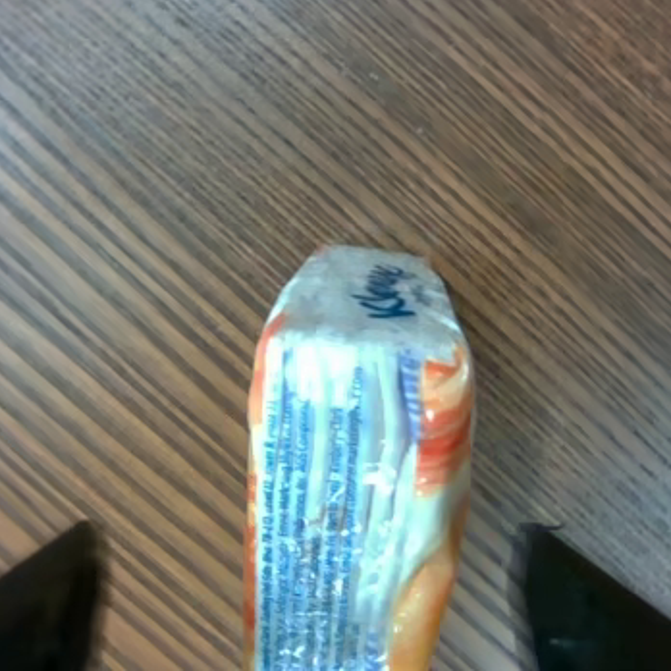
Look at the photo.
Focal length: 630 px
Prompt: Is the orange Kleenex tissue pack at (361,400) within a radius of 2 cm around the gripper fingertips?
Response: No

